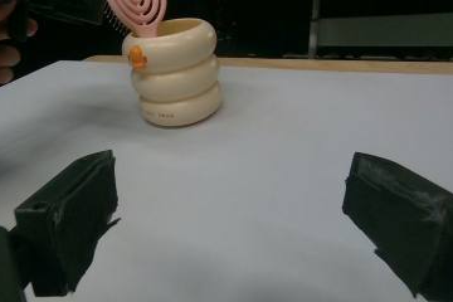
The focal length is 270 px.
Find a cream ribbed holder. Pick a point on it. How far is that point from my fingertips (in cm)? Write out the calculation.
Where the fingertips would meet: at (223, 166), depth ≈ 11.2 cm
Cream ribbed holder: at (174, 62), depth ≈ 26.5 cm
Forward = object depth − fingertip depth = 26.5 − 11.2 = 15.3 cm
Right of the fingertips ≈ -3.6 cm
Down from the fingertips ≈ -9.2 cm
Distance = √(forward² + right² + down²) = √(15.3² + (-3.6)² + (-9.2)²) = 18.2 cm
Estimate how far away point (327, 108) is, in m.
0.297
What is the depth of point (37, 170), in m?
0.285
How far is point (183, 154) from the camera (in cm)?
27.0
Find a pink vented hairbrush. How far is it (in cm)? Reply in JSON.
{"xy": [140, 14], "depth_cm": 26.7}
